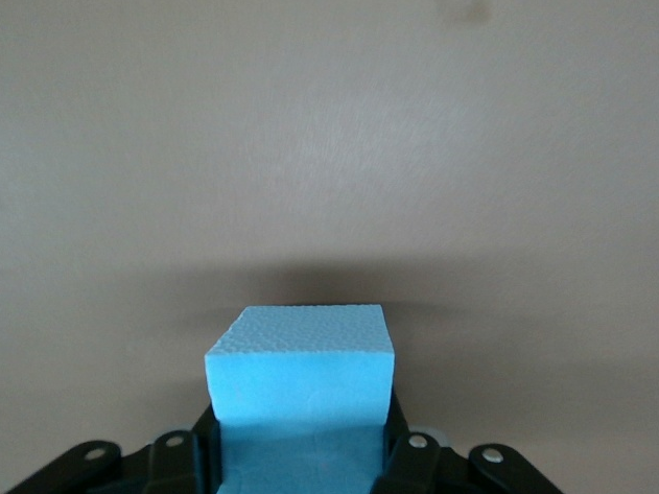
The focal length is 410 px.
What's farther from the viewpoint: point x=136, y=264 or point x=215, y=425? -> Point x=136, y=264
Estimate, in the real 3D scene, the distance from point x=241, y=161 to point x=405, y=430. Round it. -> About 12 cm
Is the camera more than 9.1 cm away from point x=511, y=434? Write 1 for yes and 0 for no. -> 1
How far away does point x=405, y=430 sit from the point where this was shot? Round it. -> About 12 cm
